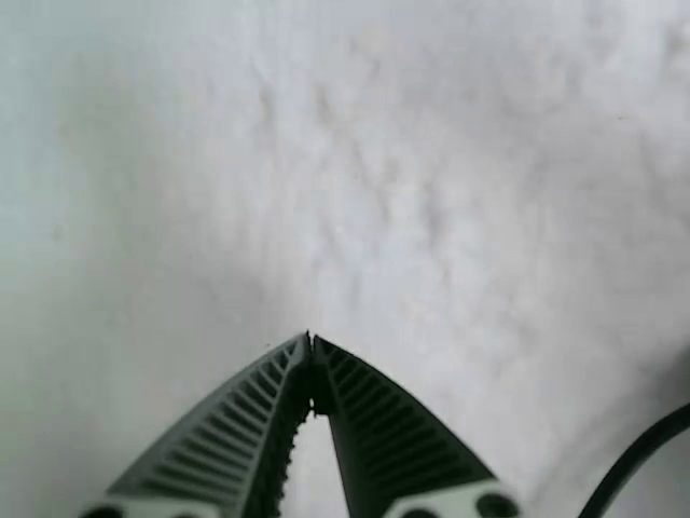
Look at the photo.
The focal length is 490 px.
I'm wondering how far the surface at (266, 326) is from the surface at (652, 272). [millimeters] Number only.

127

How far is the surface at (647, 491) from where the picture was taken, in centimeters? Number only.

15.0

